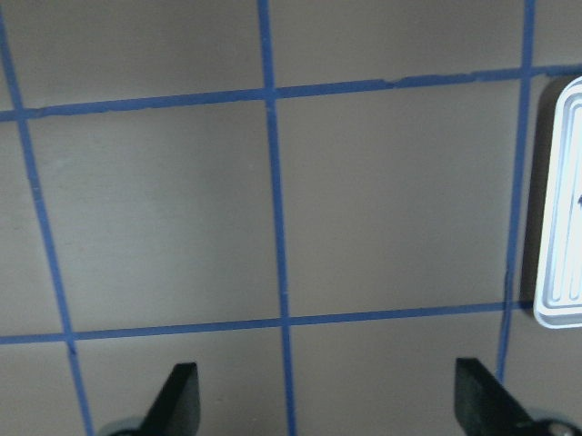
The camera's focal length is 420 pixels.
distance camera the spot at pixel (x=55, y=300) 45.7 centimetres
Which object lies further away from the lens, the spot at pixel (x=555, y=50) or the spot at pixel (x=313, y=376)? the spot at pixel (x=313, y=376)
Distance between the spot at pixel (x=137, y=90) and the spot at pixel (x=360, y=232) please 25.8 centimetres
